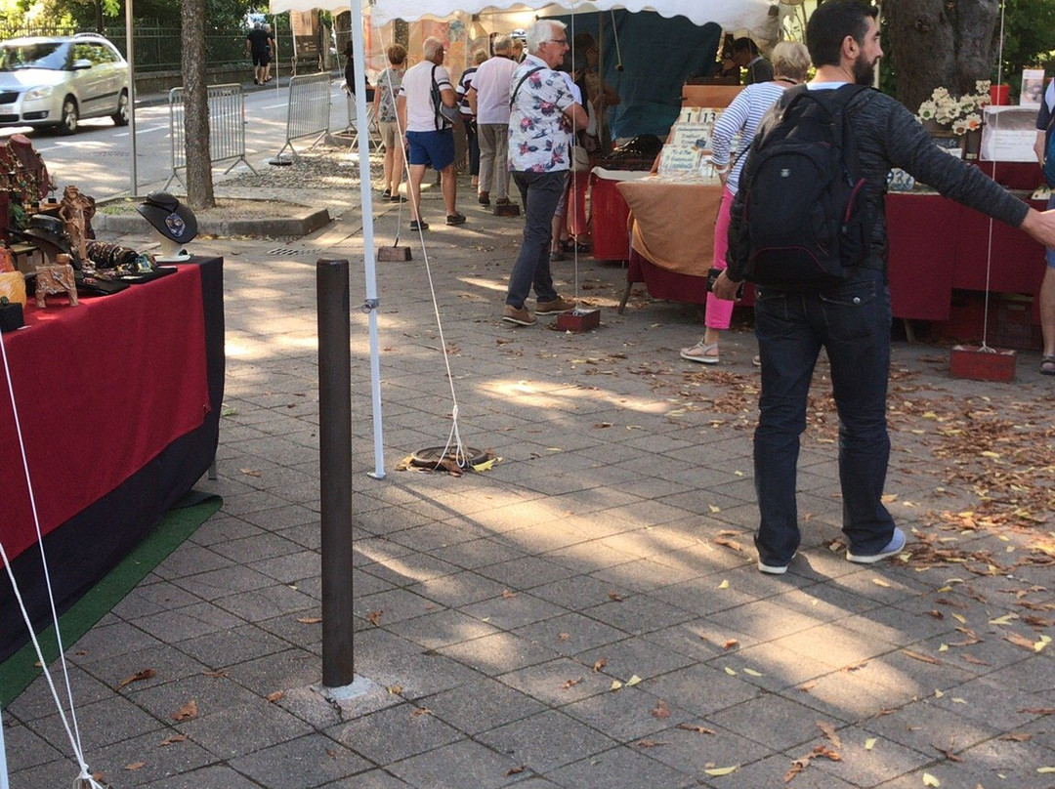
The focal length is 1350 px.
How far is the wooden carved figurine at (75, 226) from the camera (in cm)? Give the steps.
Edge pixels: (68, 185), (92, 266)
Real size ~ 33.7 cm
Apparent size = sqrt((92 - 68)**2 + (266 - 185)**2) = 84 px
Distance from the camera = focal length * real size / apparent size = 1350 * 33.7 / 84 = 541.6 cm
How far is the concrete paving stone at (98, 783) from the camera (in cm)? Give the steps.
Edge pixels: (75, 778), (184, 741)
Real size ~ 30.4 cm
Apparent size = sqrt((184 - 75)**2 + (778 - 741)**2) = 115 px
Distance from the camera = focal length * real size / apparent size = 1350 * 30.4 / 115 = 356.9 cm
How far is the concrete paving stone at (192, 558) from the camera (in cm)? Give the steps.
Edge pixels: (155, 575), (228, 557)
Real size ~ 28.1 cm
Apparent size = sqrt((228 - 155)**2 + (575 - 557)**2) = 75 px
Distance from the camera = focal length * real size / apparent size = 1350 * 28.1 / 75 = 505.8 cm
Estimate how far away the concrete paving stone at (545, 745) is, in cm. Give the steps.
Edge pixels: (483, 735), (607, 743)
Real size ~ 34.2 cm
Apparent size = sqrt((607 - 483)**2 + (743 - 735)**2) = 124 px
Distance from the camera = focal length * real size / apparent size = 1350 * 34.2 / 124 = 372.3 cm
